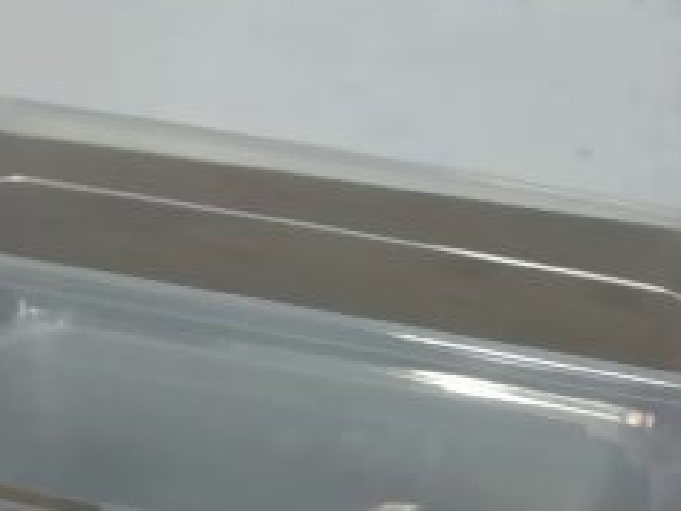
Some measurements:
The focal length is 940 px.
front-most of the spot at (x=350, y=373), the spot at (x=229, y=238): The spot at (x=350, y=373).
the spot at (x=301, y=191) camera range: 39.5 centimetres.
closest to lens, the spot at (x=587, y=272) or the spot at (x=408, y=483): The spot at (x=408, y=483).
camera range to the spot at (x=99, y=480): 33.4 centimetres.
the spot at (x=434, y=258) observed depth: 39.1 centimetres.
